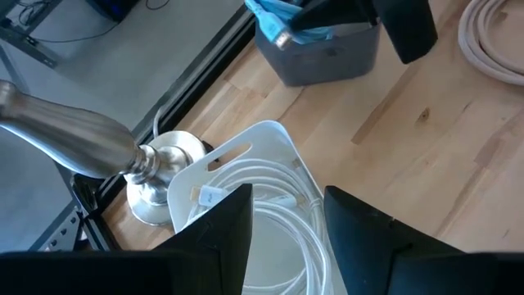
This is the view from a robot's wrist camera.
Prompt: Could you tell me how far to the left or right the grey bin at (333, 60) is from the fingers? In cm, please. Answer in a sentence.
Response: Lining my fingers up with the grey bin takes a sideways move of 6.8 centimeters to the right.

Prompt: How big a vertical shift, in the tool frame, aims the gripper at the grey bin? In cm, please. Answer in a sentence.
Response: Seen from the wrist camera, the grey bin sits off the gripper axis vertically, at 4.8 centimeters up.

Prompt: Along the gripper's pointing direction, would the grey bin lie beyond a 51 centimeters advance?
Response: no

